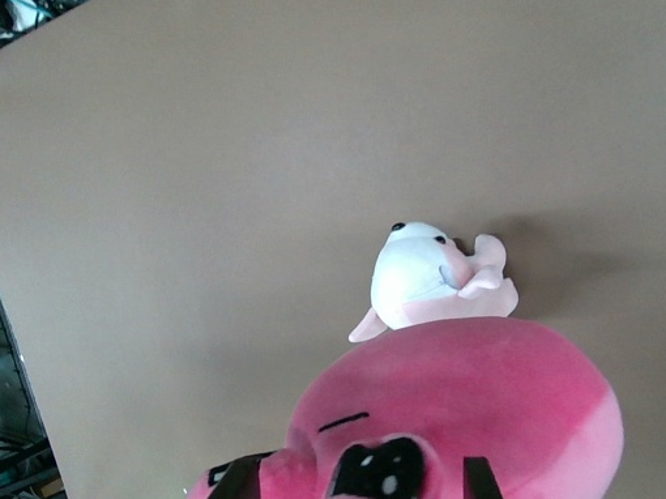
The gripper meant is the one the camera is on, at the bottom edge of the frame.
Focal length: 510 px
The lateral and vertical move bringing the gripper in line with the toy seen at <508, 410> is 5 cm to the right and 2 cm up.
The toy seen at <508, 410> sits 17 cm from the camera.
